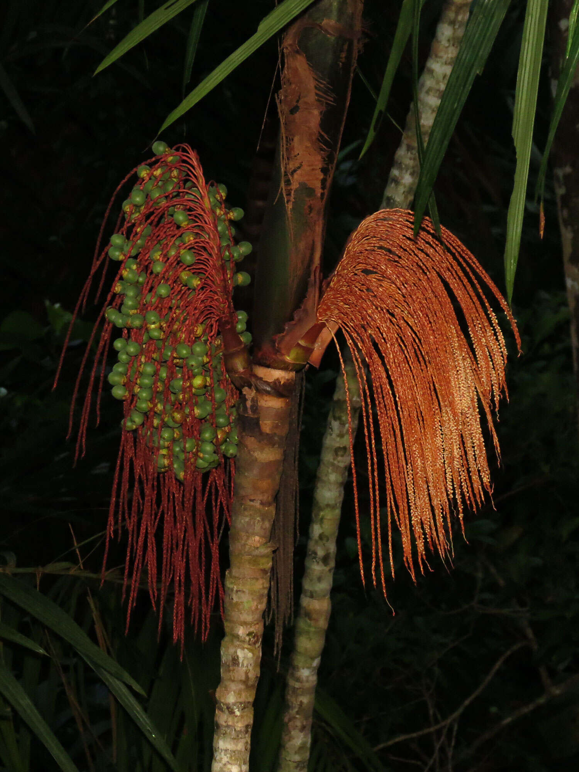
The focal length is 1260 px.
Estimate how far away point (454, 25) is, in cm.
135.9
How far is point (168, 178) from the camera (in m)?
1.09
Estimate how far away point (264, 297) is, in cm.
104.9
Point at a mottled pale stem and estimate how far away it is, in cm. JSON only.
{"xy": [318, 574], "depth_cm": 141.2}
